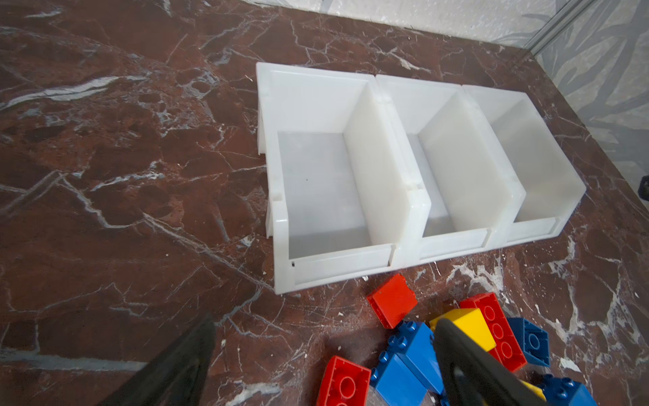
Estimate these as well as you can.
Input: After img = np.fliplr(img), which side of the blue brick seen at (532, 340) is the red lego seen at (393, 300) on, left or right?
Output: Right
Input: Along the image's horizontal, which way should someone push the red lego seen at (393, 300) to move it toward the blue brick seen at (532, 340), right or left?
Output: Right
